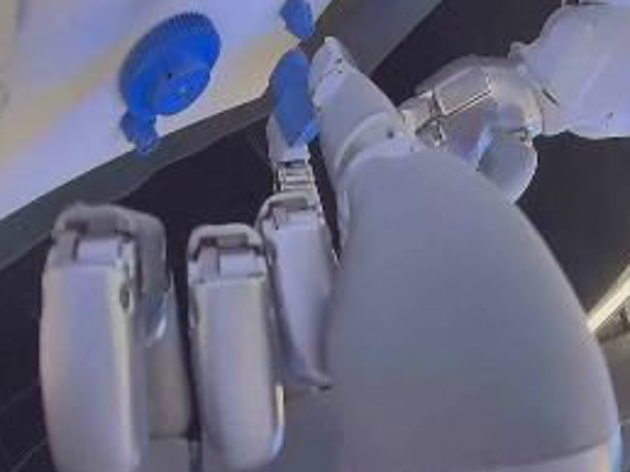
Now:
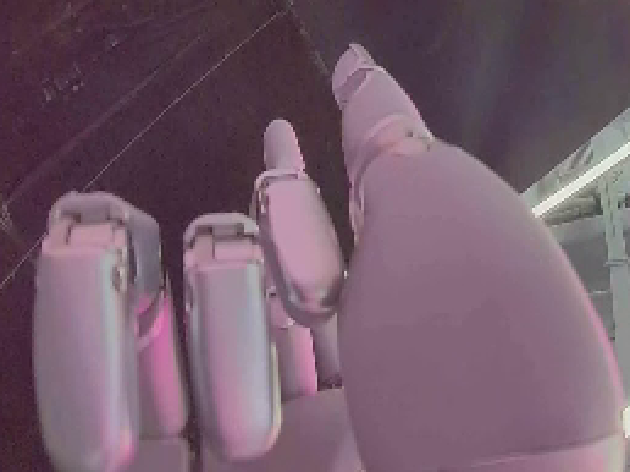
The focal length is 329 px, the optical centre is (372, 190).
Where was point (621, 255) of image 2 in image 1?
out of view
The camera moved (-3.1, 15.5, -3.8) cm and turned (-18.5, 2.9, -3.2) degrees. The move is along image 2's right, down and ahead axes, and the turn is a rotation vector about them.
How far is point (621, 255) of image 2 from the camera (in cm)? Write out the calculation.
Match in image 1: out of view, so can't triangulate
Depth by eye ≈ 212.7 cm
